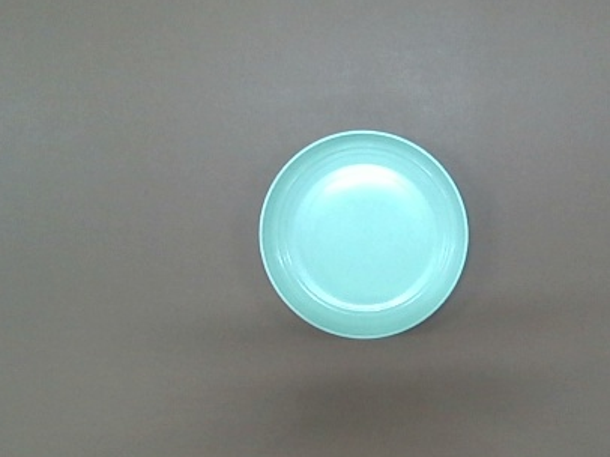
Q: Not the length, the width: how wide is the plate at <364, 232>?
(1) 19.7 centimeters (2) 13.6 centimeters (3) 9.4 centimeters
A: 1
